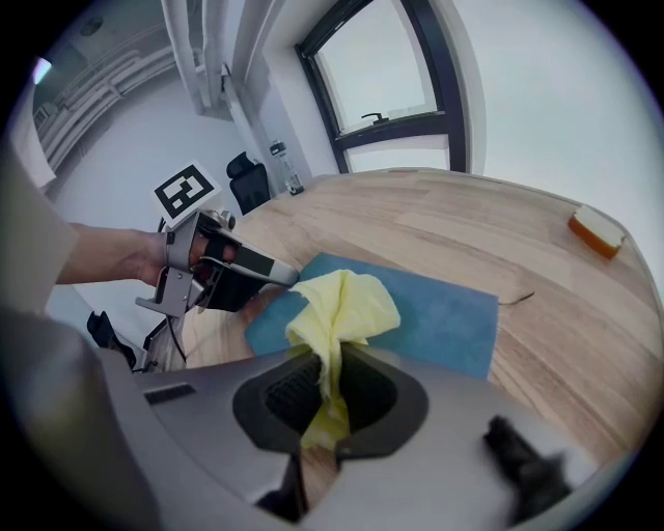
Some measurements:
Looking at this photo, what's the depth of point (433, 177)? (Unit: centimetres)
35.0 centimetres
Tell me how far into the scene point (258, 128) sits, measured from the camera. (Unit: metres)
1.227 metres
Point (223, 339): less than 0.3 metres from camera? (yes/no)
yes
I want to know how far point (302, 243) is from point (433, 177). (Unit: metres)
0.383 metres
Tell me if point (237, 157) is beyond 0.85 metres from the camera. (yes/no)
yes
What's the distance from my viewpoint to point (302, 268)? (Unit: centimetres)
22.9 centimetres
